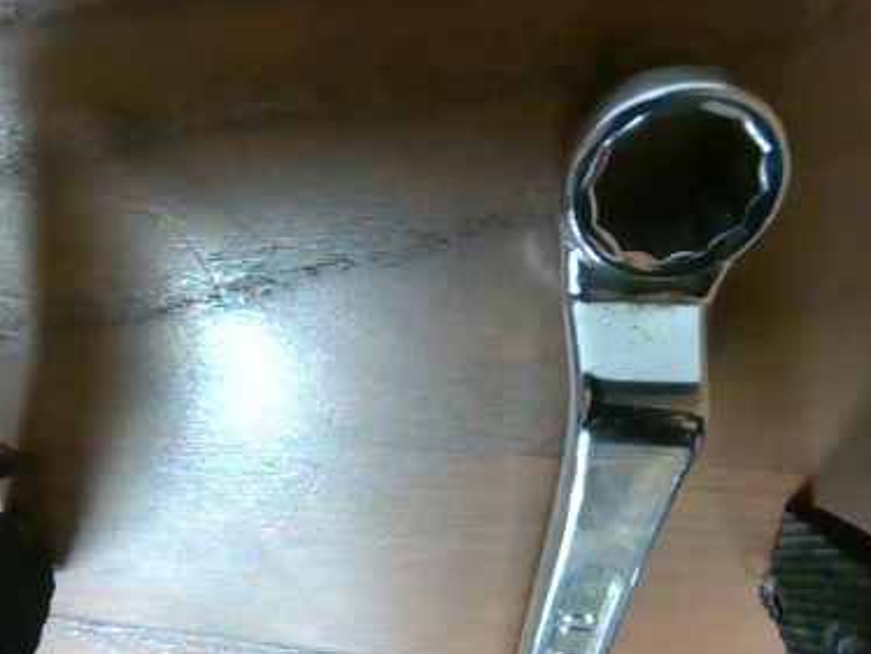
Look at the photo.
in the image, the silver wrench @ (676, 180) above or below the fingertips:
above
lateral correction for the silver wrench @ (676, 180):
2.4cm right
